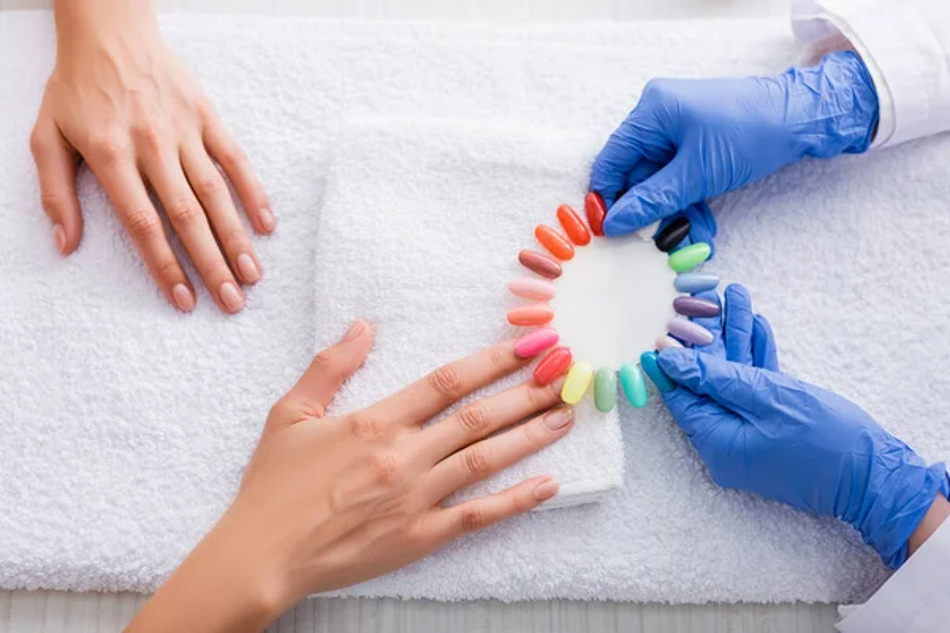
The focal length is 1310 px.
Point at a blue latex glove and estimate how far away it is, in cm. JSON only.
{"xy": [727, 136], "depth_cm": 98.5}
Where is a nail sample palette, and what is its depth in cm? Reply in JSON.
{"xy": [610, 303], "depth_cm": 97.7}
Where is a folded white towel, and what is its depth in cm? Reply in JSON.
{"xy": [450, 265], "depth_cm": 96.8}
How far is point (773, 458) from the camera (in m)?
0.94
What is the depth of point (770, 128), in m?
0.99
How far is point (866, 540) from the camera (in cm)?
97.2
